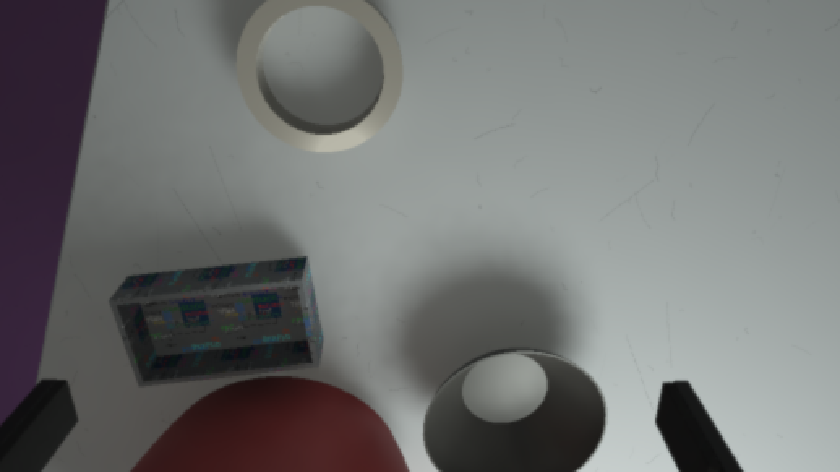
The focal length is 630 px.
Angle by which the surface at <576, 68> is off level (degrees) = 0 deg
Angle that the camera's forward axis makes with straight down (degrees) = 25 deg
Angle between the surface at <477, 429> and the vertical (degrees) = 42 deg
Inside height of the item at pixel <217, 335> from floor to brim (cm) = 3.1 cm
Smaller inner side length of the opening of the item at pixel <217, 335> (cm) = 6.4 cm
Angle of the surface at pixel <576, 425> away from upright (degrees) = 36 deg
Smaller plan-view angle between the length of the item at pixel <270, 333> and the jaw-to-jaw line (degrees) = 6 deg
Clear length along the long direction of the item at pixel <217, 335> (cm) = 12.1 cm
